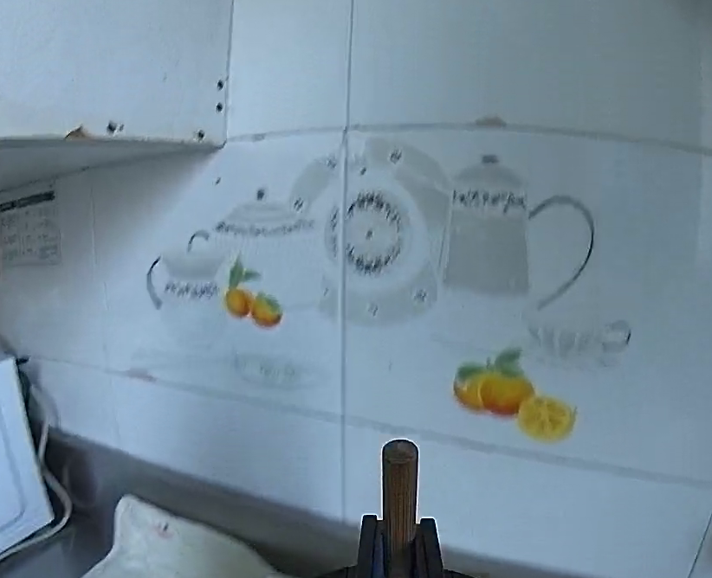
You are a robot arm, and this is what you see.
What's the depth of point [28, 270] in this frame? roughly 66.0 cm
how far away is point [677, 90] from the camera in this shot roughly 31.3 cm
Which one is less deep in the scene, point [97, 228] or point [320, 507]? point [320, 507]
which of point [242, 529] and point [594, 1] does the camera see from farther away point [242, 529]
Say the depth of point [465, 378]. roughly 41.2 cm
